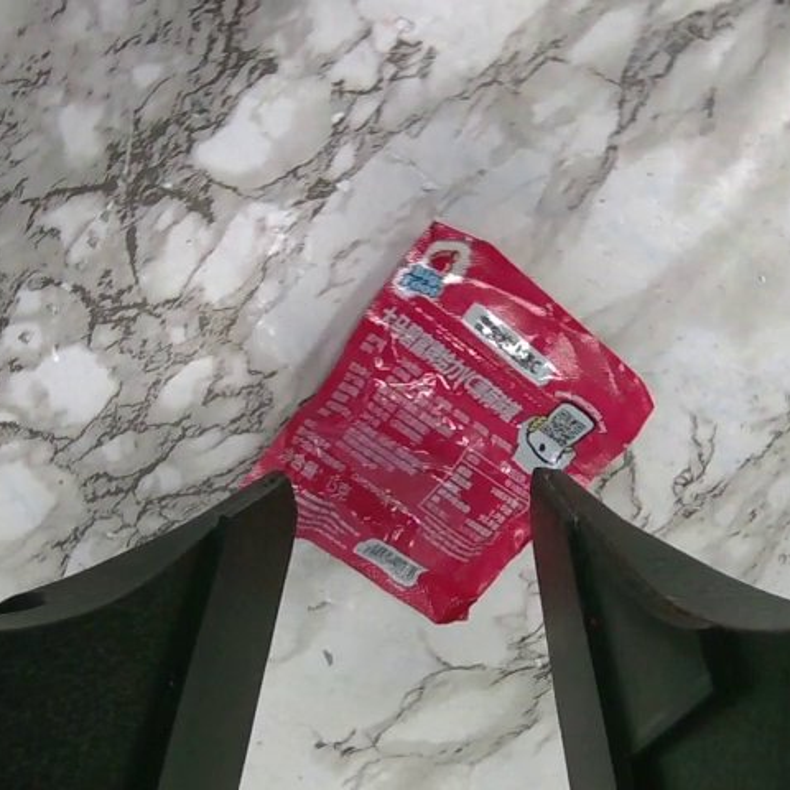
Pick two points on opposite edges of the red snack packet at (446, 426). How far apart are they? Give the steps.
Physical size ≈ 9.9 cm
Opposite edges: (333, 554), (556, 305)
Size in the image = √((556 - 333)² + (554 - 305)²) = 334 px
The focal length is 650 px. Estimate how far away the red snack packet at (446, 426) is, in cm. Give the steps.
Distance from the camera = focal length × physical size / size in the image = 650 × 9.9 / 334 = 19.3 cm
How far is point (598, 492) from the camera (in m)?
0.21
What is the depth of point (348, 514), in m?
0.19
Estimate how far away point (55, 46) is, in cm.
16.3
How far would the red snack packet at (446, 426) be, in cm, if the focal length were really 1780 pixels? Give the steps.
Distance from the camera = focal length × physical size / size in the image = 1780 × 9.9 / 334 = 52.8 cm
